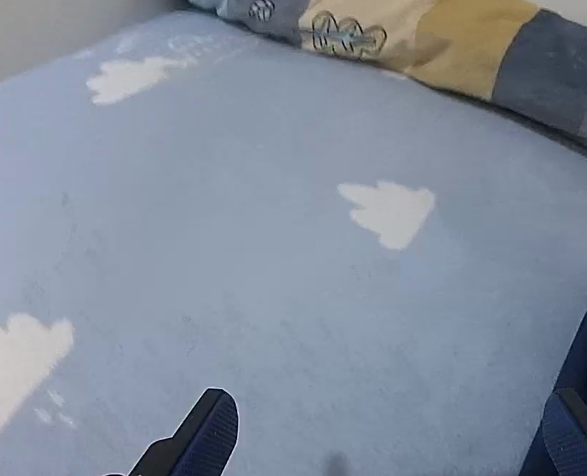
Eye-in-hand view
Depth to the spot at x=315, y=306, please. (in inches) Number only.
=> 10.5
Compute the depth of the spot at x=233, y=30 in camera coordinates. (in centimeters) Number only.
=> 64.2
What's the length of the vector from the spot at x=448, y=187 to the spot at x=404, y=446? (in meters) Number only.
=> 0.242
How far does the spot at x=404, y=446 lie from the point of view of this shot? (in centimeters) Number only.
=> 20.1
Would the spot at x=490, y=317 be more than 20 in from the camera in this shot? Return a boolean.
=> false
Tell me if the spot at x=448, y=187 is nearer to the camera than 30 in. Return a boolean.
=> true
